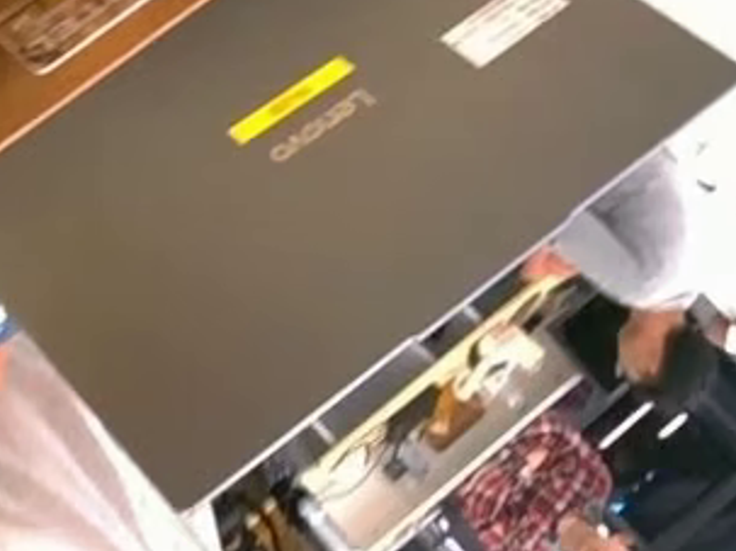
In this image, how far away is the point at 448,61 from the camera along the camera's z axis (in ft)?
1.821

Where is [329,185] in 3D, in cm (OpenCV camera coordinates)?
(-2.0, -4.2, 51.4)

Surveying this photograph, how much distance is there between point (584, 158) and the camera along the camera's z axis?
52.0 cm

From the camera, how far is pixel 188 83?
554 mm

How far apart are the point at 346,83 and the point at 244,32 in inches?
2.62

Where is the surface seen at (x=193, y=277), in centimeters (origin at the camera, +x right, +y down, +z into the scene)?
(-8.3, 0.2, 48.7)

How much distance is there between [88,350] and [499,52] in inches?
10.11

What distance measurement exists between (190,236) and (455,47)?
0.562 ft

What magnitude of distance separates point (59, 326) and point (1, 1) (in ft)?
0.617

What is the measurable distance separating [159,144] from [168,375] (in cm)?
13.3

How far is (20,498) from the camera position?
2.387 ft

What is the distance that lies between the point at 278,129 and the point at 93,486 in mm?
374

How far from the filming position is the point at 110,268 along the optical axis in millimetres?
491

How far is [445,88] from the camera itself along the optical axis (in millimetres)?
545

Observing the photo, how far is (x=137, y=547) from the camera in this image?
2.483 ft

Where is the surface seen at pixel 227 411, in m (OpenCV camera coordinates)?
(-0.062, 0.059, 0.448)

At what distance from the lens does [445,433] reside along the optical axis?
303.1 cm

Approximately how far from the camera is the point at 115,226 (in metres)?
0.505
